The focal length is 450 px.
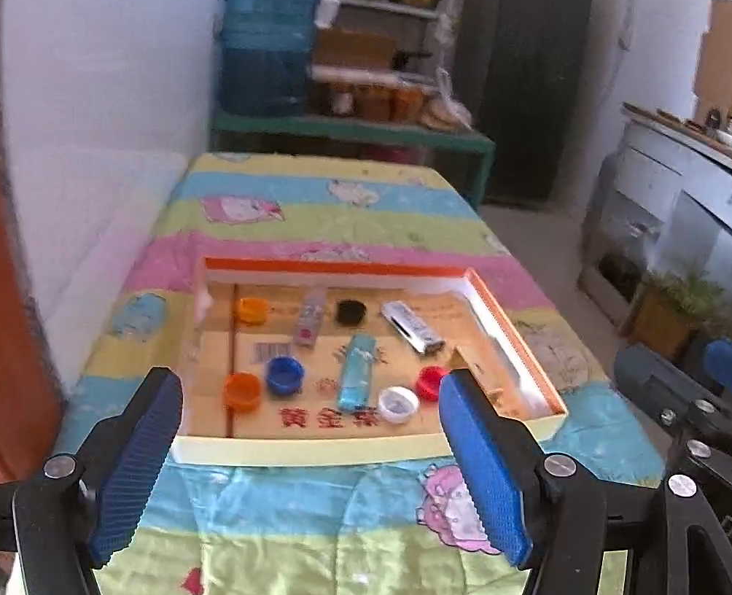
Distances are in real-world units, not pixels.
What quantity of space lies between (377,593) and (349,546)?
0.124 ft

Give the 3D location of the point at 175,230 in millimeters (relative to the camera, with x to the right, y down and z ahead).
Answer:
(-245, -84, 539)

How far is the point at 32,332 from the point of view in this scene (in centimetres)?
23.4

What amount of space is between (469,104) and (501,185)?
472 millimetres

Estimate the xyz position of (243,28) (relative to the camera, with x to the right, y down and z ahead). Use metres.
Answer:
(-0.303, -0.695, 0.983)

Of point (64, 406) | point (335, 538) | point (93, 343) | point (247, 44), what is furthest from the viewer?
point (247, 44)

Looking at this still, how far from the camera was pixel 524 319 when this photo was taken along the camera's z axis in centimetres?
50.7

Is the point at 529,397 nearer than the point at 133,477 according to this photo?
No

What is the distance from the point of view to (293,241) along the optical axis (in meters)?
0.56

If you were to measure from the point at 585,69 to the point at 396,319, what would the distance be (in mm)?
2472

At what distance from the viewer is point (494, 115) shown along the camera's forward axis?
2.10 metres

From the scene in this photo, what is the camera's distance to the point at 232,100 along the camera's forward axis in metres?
1.09

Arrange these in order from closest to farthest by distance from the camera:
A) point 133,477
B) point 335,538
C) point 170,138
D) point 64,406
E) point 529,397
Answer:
point 133,477, point 335,538, point 64,406, point 529,397, point 170,138

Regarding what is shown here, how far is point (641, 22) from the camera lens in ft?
5.47

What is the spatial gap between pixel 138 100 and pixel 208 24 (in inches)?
21.83

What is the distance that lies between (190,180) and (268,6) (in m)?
0.61

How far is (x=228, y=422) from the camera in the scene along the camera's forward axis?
0.32 metres

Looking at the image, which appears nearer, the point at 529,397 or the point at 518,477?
the point at 518,477

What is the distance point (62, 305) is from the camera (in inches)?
11.02

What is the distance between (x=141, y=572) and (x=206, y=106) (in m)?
1.00

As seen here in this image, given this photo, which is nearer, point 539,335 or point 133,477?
point 133,477

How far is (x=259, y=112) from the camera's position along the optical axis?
3.605 ft

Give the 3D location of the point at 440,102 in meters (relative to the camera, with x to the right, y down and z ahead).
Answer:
(0.231, -0.565, 1.224)
